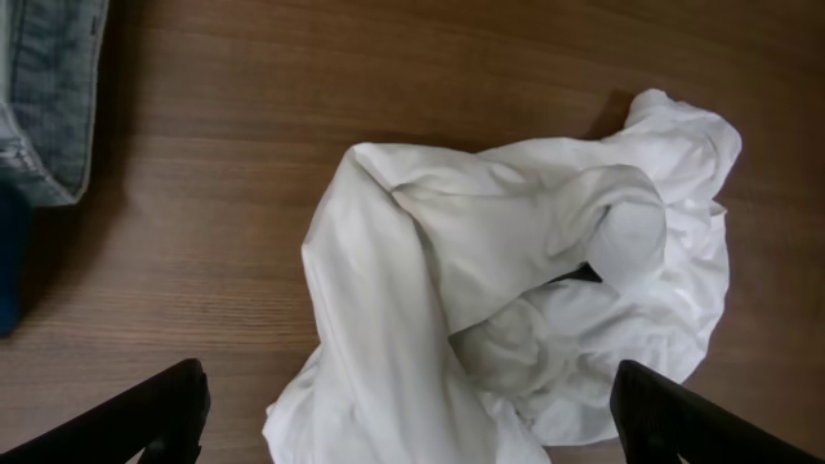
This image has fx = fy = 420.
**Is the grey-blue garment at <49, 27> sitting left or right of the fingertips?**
Left

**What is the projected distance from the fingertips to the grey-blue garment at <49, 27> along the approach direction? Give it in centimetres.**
18.4 cm

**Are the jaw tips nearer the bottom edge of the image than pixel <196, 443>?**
No

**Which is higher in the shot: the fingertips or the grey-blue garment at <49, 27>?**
The grey-blue garment at <49, 27>

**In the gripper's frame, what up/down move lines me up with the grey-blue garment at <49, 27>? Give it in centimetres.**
7.3 cm up

